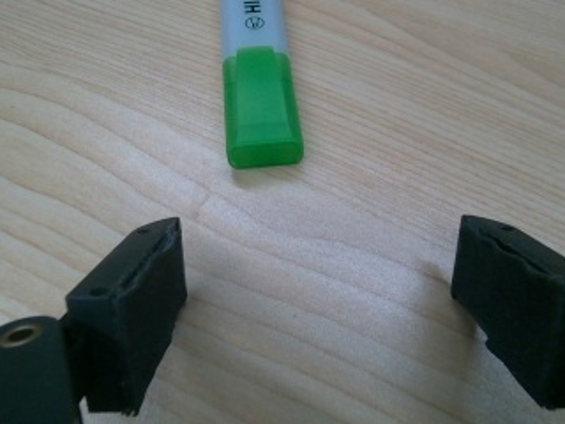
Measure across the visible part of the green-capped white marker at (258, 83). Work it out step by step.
Actual size: about 2.3 cm
Opposite edges: (222, 85), (291, 82)
Size in the image = sqrt((291 - 222)^2 + (85 - 82)^2) = 69 px
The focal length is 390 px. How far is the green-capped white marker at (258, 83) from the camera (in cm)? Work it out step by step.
Depth = focal length * actual size / size in the image = 390 * 2.3 / 69 = 13.0 cm
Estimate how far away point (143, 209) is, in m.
0.121
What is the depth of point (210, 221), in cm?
11.9
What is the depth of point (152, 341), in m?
0.071
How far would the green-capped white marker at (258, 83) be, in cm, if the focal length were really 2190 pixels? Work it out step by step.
Depth = focal length * actual size / size in the image = 2190 * 2.3 / 69 = 73.0 cm
